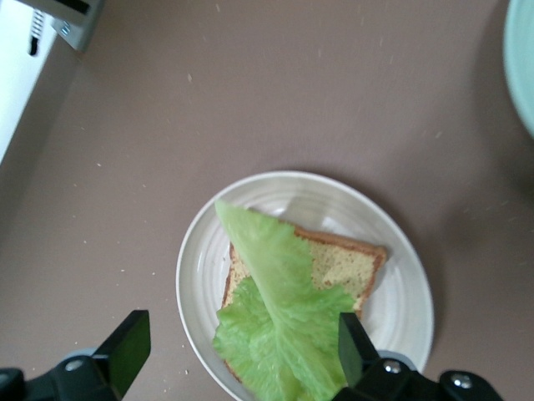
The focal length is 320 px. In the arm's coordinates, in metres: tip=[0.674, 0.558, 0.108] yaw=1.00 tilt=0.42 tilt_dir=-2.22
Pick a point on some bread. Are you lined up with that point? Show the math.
Bread: at (347, 262)
Where the gripper would land: (285, 286)
Gap right in the image: about 0.035 m
Gap up in the image: about 0.013 m
Image right, in the arm's axes = (cos(yaw), sin(yaw)) = (cos(1.00), sin(1.00)) = (0.540, 0.841)
Image up, in the arm's axes = (-sin(yaw), cos(yaw)) = (-0.841, 0.540)
Move = gap right * image right + gap up * image up = 0.035 * (0.540, 0.841) + 0.013 * (-0.841, 0.540) = (0.008, 0.036) m
Target = tip + move = (0.674, 0.558) + (0.008, 0.036) = (0.682, 0.594) m
Distance to move = sqrt(0.008^2 + 0.036^2) = 0.037 m
Lined up (within 0.02 m)? 0.037 >= 0.02, so no
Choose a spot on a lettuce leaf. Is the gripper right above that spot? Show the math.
Lettuce leaf: at (277, 330)
Where the gripper would land: (285, 286)
Gap right in the image: about -0.006 m
Gap up in the image: about -0.031 m
Image right, in the arm's axes = (cos(yaw), sin(yaw)) = (cos(1.00), sin(1.00)) = (0.540, 0.841)
Image up, in the arm's axes = (-sin(yaw), cos(yaw)) = (-0.841, 0.540)
Move = gap right * image right + gap up * image up = -0.006 * (0.540, 0.841) + (-0.031) * (-0.841, 0.540) = (0.023, -0.022) m
Target = tip + move = (0.674, 0.558) + (0.023, -0.022) = (0.697, 0.536) m
Distance to move = sqrt(0.023^2 + (-0.022)^2) = 0.032 m
Lined up (within 0.02 m)? 0.032 >= 0.02, so no
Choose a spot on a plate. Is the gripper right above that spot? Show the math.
Plate: at (312, 200)
Where the gripper would land: (285, 286)
Gap right in the image: about 0.008 m
Gap up in the image: about 0.054 m
Image right, in the arm's axes = (cos(yaw), sin(yaw)) = (cos(1.00), sin(1.00)) = (0.540, 0.841)
Image up, in the arm's axes = (-sin(yaw), cos(yaw)) = (-0.841, 0.540)
Move = gap right * image right + gap up * image up = 0.008 * (0.540, 0.841) + 0.054 * (-0.841, 0.540) = (-0.041, 0.036) m
Target = tip + move = (0.674, 0.558) + (-0.041, 0.036) = (0.633, 0.594) m
Distance to move = sqrt((-0.041)^2 + 0.036^2) = 0.055 m
Lined up (within 0.02 m)? 0.055 >= 0.02, so no
